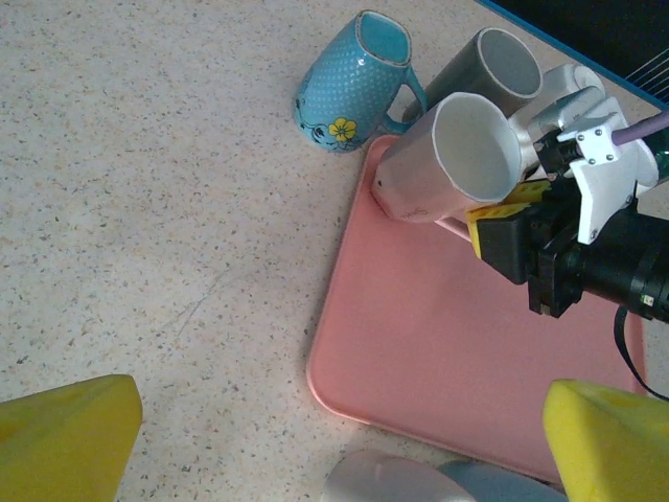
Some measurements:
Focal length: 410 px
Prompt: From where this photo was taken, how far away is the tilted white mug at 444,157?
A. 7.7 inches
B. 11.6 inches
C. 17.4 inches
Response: B.

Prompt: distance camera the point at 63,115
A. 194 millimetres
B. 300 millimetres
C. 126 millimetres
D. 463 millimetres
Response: B.

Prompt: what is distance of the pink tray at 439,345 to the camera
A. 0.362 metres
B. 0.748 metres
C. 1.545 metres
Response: A.

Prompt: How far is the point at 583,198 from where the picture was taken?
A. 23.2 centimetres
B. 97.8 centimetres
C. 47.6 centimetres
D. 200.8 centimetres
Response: A.

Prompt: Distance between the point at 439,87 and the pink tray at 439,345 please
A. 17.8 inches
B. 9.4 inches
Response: B.

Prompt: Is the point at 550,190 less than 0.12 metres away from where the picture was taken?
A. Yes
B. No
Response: B.

